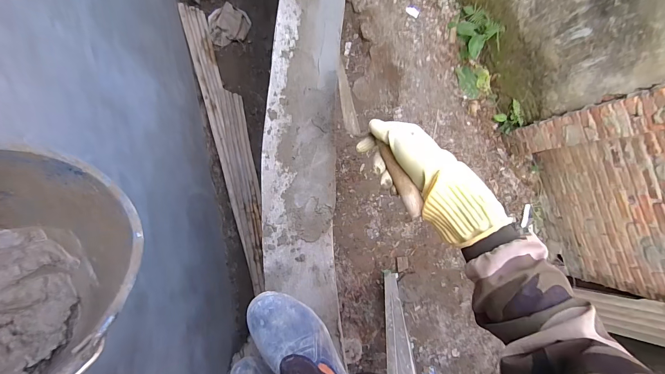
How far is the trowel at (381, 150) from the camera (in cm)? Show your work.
Endpoints: (337, 70), (421, 215)
Physical span ≈ 24.7 cm
Span in pixels = sqrt((421 - 337)^2 + (215 - 70)^2) = 168 px
Focal length ≈ 310 px
Distance from the camera = focal length * physical span / span in pixels = 310 * 24.7 / 168 = 45.6 cm
